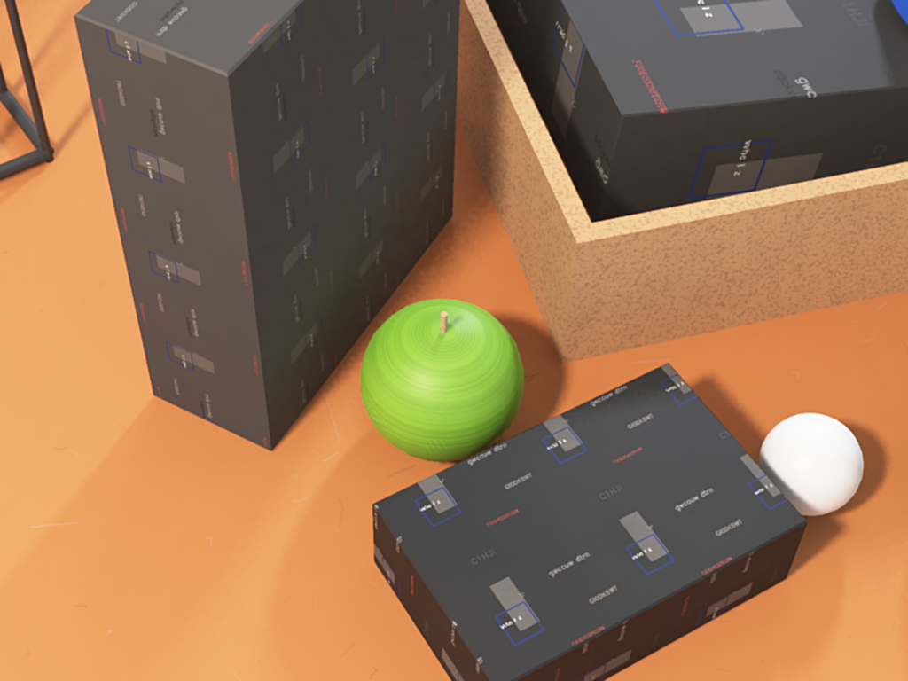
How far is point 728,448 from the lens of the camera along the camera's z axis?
1.860 feet

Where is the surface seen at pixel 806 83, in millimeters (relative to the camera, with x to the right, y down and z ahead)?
(153, -112, 654)

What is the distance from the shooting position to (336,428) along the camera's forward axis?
62.0 cm

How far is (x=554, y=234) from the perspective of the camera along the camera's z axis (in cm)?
61.6

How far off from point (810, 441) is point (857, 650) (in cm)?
7.9

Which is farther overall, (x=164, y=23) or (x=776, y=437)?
(x=776, y=437)

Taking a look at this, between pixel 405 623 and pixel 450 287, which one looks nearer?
pixel 405 623

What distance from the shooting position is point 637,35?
663 millimetres

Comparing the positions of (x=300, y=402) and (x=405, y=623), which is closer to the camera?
(x=405, y=623)

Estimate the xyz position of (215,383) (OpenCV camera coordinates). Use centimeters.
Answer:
(-9.4, 1.7, 59.4)

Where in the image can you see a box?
(269, 183)

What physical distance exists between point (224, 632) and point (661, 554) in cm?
16.4

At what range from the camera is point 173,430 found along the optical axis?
617 mm

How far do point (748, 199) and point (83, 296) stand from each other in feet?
0.950

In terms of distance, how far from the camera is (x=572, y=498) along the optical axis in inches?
21.67

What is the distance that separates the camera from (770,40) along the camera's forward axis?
67.2 cm

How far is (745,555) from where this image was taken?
538mm

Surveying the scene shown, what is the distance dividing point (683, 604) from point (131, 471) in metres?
0.225
